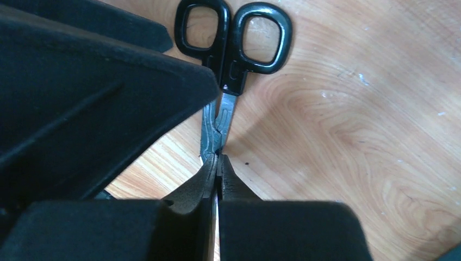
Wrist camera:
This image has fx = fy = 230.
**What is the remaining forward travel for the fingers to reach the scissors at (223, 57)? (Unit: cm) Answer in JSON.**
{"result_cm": 2.8}

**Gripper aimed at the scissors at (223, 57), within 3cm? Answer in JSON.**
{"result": false}

